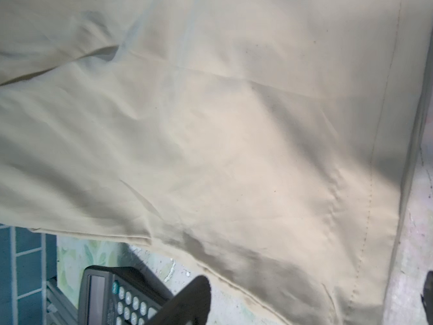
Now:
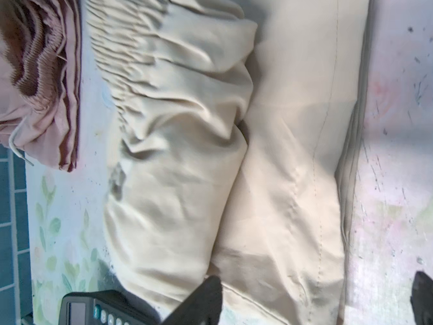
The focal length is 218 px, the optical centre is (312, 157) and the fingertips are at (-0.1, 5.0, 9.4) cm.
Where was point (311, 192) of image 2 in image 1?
[364, 198]
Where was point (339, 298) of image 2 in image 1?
out of view
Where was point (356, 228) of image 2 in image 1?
[401, 239]
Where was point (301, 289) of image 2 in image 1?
[331, 305]
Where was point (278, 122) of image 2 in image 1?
[317, 115]
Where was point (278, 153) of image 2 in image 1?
[317, 150]
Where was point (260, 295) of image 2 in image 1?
[282, 306]
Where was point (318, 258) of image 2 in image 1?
[355, 275]
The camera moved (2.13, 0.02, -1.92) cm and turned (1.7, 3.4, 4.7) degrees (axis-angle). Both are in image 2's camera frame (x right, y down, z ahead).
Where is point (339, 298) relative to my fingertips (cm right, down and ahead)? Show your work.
In image 1: out of view, so can't triangulate
Estimated depth ≈ 16.8 cm
Right of the camera ≈ 2.1 cm
Down from the camera ≈ 10.1 cm
From the fingertips = (right, down, depth) − fingertips = (2.1, 10.1, 16.8) − (-0.1, 5.0, 9.4) = (2.2, 5.1, 7.4) cm
Is that point where the fingertips would close? no
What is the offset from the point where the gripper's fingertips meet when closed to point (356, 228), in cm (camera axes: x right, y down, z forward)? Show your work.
In image 1: (401, 239)
Lens distortion: small
Without the rotation = (401, 239) rotated by (-1.7, -3.4, -4.7) degrees = (394, 237)
Shift in x = 394 − 356 = 38 px
Pixels from centre = 394 − 312 = 82 px
Depth = (focal length × move right − pixels from centre × move ahead) ÷ shift = (218 × 2.13 − 82 × (-1.92)) ÷ 38 = (464.34 − (-157.44)) ÷ 38 = 621.78 ÷ 38 = 16.4 cm
Right of the camera ≈ 3.3 cm
Down from the camera ≈ 4.9 cm
From the fingertips = (right, down, depth) − fingertips = (3.3, 4.9, 16.4) − (-0.1, 5.0, 9.4) = (3.4, -0.1, 7.0) cm
Is that point where the fingertips would close? no
